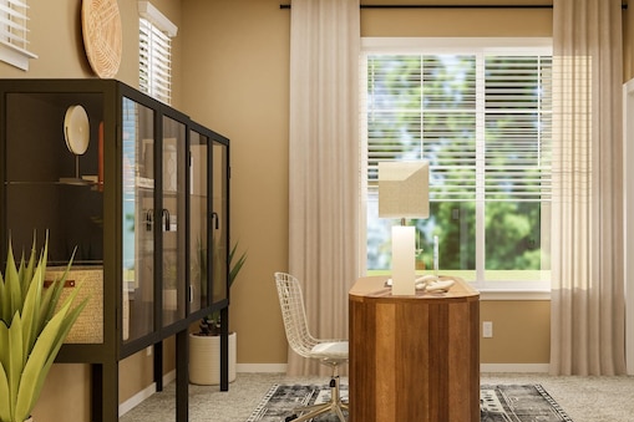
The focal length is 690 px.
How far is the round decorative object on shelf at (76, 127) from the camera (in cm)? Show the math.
Opposite edges: (76, 104), (76, 155)
Physical span ≈ 22.0 cm
Span in the image = 155 - 104 = 51 px
Distance = focal length × physical span / span in the image = 690 × 22.0 / 51 = 297.6 cm
